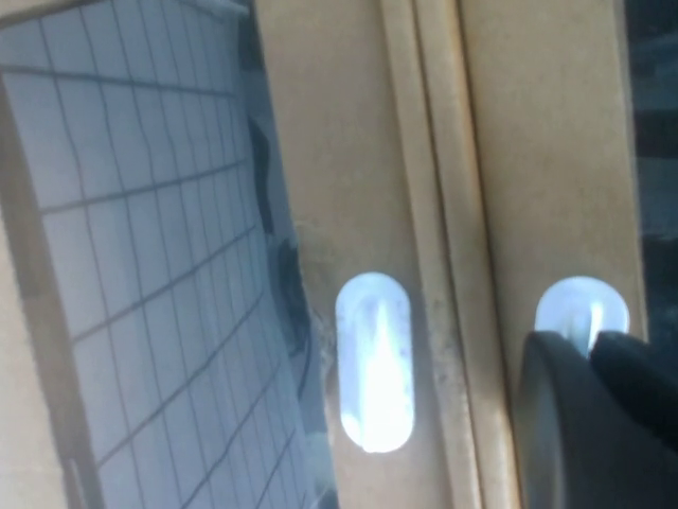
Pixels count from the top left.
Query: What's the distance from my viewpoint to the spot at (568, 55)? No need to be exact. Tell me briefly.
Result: 118mm.
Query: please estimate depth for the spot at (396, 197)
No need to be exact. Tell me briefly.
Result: Looks like 133mm.
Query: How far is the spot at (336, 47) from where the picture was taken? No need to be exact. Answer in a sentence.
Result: I'd say 130mm.
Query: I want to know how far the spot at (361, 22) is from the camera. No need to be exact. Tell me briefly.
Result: About 127mm.
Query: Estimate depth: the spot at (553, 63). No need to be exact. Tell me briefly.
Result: 119mm, roughly.
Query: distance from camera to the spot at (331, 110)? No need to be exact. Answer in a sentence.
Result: The camera is 133mm from the spot at (331, 110).
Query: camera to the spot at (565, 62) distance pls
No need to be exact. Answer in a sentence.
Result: It's roughly 119mm from the lens.
